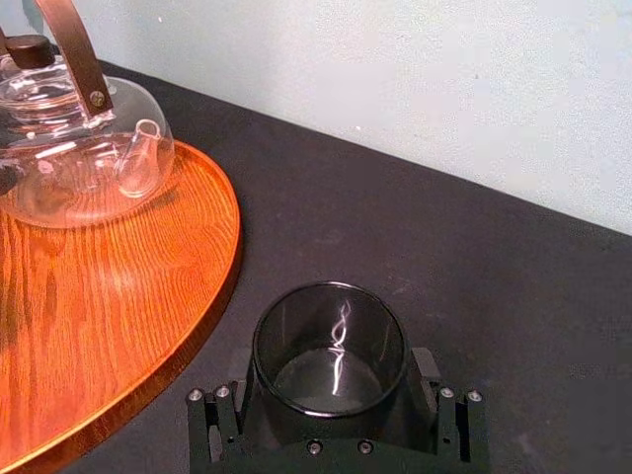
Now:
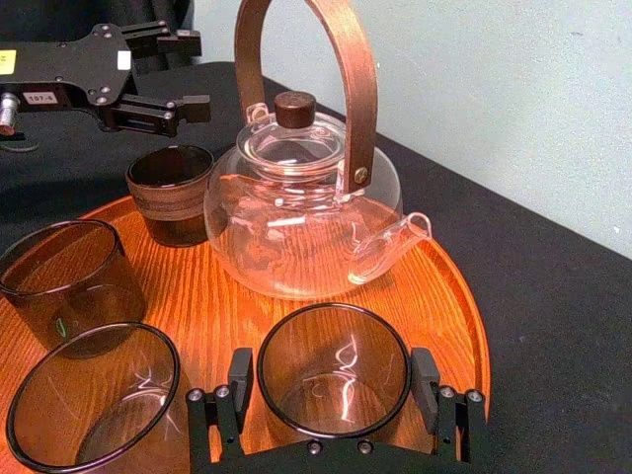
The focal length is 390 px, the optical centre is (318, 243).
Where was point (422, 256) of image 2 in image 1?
[203, 173]
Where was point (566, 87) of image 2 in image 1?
[292, 17]
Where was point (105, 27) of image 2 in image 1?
out of view
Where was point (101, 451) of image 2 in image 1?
out of view
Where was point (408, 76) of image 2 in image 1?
[184, 26]
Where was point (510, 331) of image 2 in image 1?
[270, 212]
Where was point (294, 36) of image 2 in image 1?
out of view
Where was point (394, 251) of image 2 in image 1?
[147, 159]
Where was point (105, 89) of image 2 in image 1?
out of view
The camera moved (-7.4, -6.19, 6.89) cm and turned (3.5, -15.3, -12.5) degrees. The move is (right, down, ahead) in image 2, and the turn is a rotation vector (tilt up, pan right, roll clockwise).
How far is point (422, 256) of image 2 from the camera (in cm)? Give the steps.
In image 1: (203, 173)
Lens distortion: small
Without the rotation = (203, 173) rotated by (-3.5, 15.3, 12.5) degrees = (324, 188)
Disparity in x = 324 - 422 = -98 px
Pixels from centre = 324 - 318 = 6 px
Depth = (focal length * move right - pixels from centre * move ahead) / disparity = (390 * (-7.4) - 6 * 6.89) / (-98) = (-2886 - 41.34) / (-98) = -2927.34 / (-98) = 29.9 cm
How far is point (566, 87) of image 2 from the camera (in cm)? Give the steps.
In image 1: (292, 17)
Lens distortion: small
Without the rotation = (292, 17) rotated by (-3.5, 15.3, 12.5) degrees = (443, 52)
Disparity in x = 443 - 566 = -123 px
Pixels from centre = 443 - 318 = 125 px
Depth = (focal length * move right - pixels from centre * move ahead) / disparity = (390 * (-7.4) - 125 * 6.89) / (-123) = (-2886 - 861.25) / (-123) = -3747.25 / (-123) = 30.5 cm
